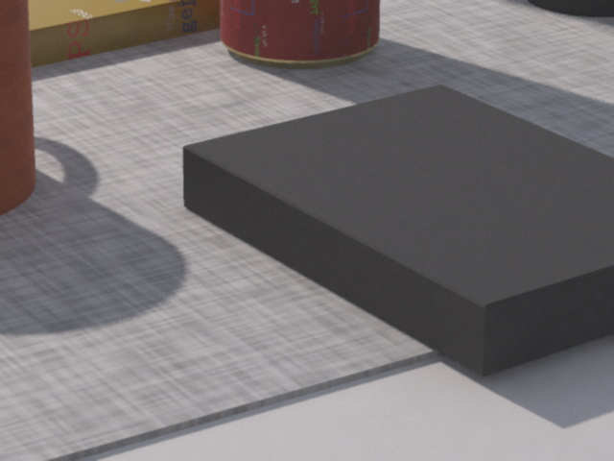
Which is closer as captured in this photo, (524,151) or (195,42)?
(524,151)

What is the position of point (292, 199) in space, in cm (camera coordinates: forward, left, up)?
(72.7, 0.5, 1.0)

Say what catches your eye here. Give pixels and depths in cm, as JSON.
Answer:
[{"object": "box", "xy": [428, 220], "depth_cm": 71.1}]

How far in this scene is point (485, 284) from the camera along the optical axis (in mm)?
666

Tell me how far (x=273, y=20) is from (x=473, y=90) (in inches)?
3.34

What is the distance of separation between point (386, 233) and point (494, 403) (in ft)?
0.25

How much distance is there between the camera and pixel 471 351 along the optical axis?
66.2 cm

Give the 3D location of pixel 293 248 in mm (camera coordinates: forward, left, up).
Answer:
(729, 4, -6)

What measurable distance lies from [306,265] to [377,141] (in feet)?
0.23

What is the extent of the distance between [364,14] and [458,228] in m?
0.23

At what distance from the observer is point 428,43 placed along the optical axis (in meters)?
0.95

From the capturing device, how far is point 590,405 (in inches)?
25.62

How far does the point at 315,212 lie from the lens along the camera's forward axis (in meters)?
0.72

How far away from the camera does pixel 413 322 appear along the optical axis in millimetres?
683

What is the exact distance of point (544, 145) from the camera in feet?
2.54

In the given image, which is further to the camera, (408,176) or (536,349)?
(408,176)

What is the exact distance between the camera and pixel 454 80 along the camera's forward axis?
90.8 centimetres
